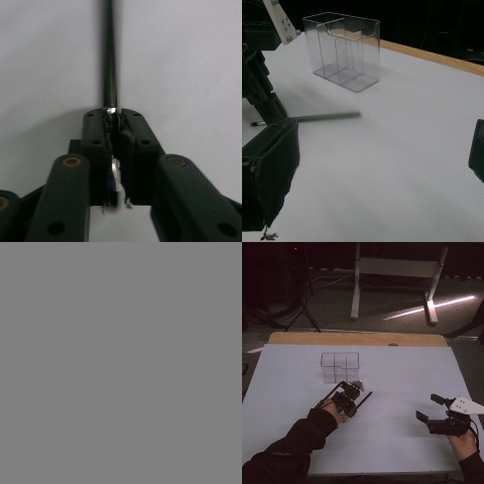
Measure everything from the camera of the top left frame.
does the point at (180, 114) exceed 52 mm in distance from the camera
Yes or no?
yes
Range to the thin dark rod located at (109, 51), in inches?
4.1 in
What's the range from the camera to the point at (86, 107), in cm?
10.6 cm
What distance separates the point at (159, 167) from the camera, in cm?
7.0 cm
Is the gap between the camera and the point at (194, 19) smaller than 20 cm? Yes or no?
yes
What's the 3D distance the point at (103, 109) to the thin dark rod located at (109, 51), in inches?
1.1 in
